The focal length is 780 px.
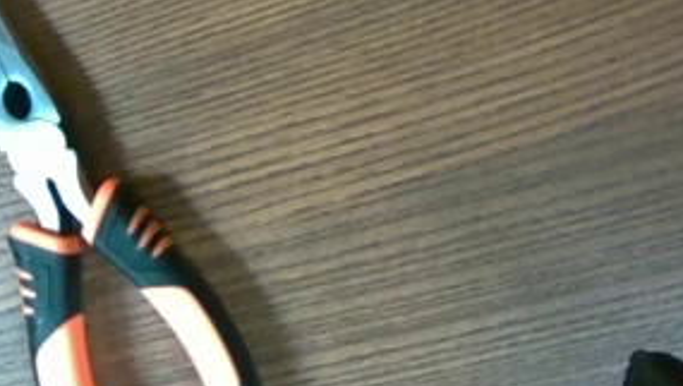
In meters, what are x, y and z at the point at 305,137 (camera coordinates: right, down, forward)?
(-0.010, -0.015, 0.210)

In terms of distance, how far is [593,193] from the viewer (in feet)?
0.691

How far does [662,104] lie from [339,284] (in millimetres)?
96

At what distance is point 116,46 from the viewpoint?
0.209 meters

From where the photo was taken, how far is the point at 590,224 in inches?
8.30

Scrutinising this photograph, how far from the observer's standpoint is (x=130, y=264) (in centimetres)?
19.3

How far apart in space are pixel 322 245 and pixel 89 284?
6.4cm

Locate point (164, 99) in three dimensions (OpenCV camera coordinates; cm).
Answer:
(-4.9, -2.6, 20.9)

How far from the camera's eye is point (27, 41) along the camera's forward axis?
0.208 metres

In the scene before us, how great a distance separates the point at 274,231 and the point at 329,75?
4.4cm

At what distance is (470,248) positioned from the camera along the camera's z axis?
0.211m

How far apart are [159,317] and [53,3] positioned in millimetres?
92

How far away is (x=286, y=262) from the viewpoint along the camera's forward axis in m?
0.210

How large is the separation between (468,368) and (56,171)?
11.8 cm

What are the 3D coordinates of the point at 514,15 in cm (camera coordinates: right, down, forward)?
(4.5, -4.7, 21.0)

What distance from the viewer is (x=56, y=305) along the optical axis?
194 mm

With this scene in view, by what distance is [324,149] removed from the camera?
0.688 feet

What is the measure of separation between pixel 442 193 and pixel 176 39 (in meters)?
0.083
